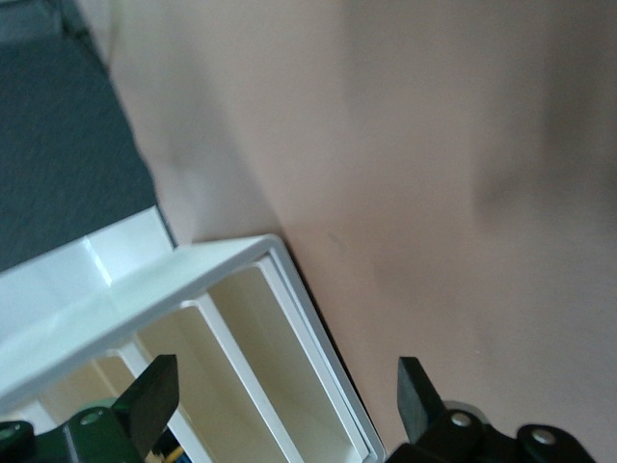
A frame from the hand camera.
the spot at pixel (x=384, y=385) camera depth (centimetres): 33
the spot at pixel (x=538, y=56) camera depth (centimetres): 13
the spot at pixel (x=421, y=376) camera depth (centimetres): 13
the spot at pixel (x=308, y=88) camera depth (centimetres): 23
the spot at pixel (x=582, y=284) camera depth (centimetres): 15
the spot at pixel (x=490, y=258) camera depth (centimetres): 18
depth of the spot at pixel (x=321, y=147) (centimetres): 25
